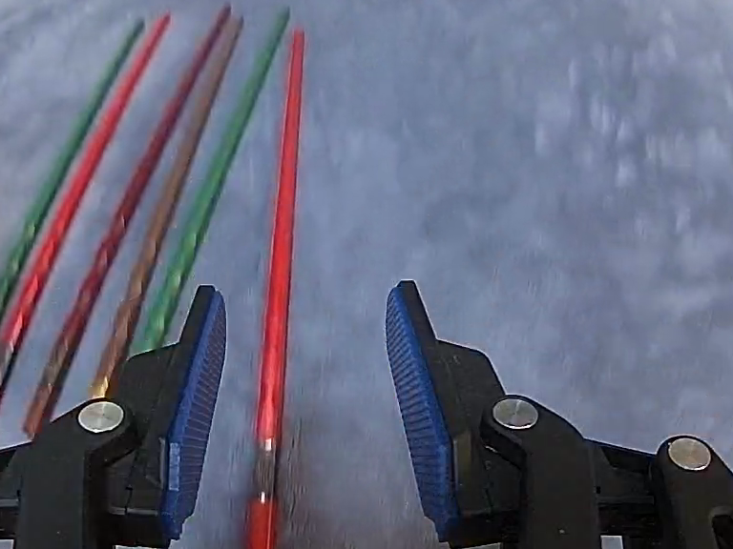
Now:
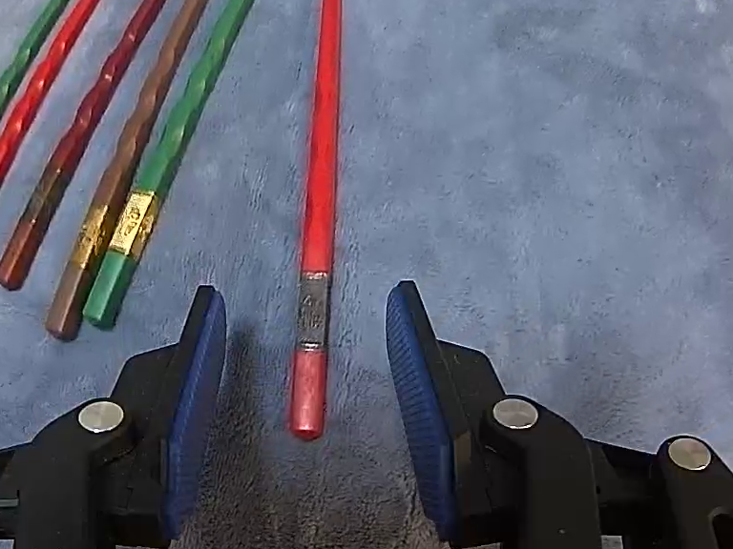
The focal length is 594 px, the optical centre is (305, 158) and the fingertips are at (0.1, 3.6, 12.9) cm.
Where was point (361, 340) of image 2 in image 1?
[303, 491]
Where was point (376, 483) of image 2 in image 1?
out of view
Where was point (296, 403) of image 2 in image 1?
[251, 536]
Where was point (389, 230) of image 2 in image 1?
[326, 407]
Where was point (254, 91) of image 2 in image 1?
[221, 280]
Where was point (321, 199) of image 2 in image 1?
[272, 376]
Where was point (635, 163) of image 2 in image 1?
[535, 344]
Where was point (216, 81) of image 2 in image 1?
[189, 272]
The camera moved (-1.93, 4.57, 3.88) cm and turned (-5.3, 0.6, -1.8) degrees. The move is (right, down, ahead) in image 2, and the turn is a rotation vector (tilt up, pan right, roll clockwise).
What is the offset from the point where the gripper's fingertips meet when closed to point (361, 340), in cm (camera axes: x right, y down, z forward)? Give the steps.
Same point in image 1: (303, 491)
Lens distortion: too large to triangulate
Depth: about 13.6 cm
Right of the camera = (x - centre x) * depth / focal length = (361 - 305) * 13.6 / 594 = 1.3 cm
Down from the camera = (y - centre y) * depth / focal length = (340 - 158) * 13.6 / 594 = 4.2 cm
From the fingertips = (right, down, depth) - fingertips = (1.3, 4.2, 13.6) - (0.1, 3.6, 12.9) = (1.2, 0.6, 0.7) cm
Would closing now pinch that exact spot? yes
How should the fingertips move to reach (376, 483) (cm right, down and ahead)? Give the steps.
Same point in image 1: out of view, so can't triangulate
Depth: about 11.6 cm
Right of the camera: about 1.6 cm
Down from the camera: about 7.2 cm
From the fingertips = (right, down, depth) - fingertips = (1.6, 7.2, 11.6) - (0.1, 3.6, 12.9) = (1.5, 3.6, -1.3) cm
Would closing now pinch that exact spot? no
